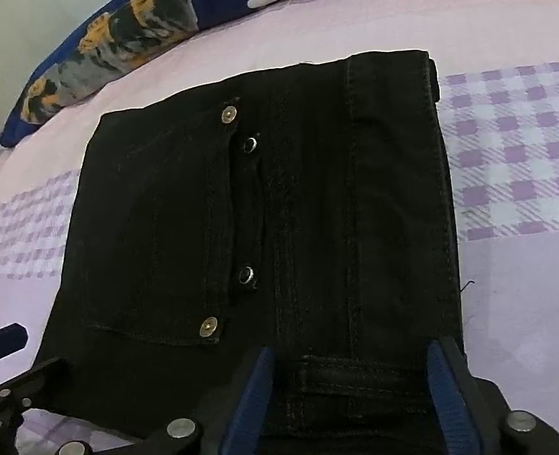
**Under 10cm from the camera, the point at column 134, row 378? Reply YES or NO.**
NO

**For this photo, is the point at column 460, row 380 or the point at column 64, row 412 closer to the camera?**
the point at column 460, row 380

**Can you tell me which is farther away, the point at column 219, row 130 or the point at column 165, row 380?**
the point at column 219, row 130

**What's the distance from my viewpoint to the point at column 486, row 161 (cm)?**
~18.6cm

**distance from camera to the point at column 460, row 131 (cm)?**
~20.6cm

